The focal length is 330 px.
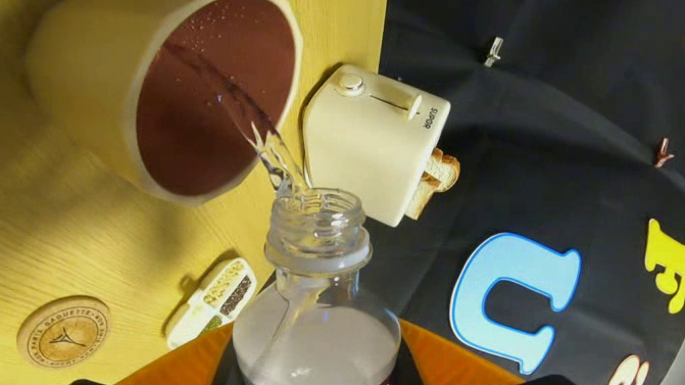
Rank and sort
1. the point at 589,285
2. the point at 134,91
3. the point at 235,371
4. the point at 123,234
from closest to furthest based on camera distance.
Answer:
the point at 134,91 → the point at 235,371 → the point at 123,234 → the point at 589,285

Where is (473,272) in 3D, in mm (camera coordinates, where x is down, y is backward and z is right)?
(183, -619, 263)

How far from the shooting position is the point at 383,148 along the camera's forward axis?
36.2 centimetres

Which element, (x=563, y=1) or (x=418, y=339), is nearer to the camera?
(x=418, y=339)

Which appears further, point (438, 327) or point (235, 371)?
point (438, 327)

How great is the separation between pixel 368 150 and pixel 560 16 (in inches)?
32.75

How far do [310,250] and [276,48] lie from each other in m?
0.09

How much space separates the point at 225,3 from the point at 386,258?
598mm

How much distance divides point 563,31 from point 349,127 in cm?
83.4

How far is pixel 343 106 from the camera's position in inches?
14.57

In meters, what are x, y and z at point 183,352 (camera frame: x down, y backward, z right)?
(0.069, -0.101, -0.058)

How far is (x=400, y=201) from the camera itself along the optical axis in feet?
1.40

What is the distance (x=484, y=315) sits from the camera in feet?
1.89

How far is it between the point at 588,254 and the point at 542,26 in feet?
2.35

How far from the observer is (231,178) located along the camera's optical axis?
11.1 centimetres

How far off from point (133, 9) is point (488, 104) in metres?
1.02

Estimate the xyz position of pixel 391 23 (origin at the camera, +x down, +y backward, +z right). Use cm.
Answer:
(-60.0, -91.4, 16.1)

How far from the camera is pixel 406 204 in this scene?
0.43m

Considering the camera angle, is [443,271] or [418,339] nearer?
[418,339]

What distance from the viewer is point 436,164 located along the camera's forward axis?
426 mm

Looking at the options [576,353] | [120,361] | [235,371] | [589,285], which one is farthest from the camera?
[589,285]

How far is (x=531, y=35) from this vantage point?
0.76 metres

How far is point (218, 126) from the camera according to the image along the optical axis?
122 millimetres
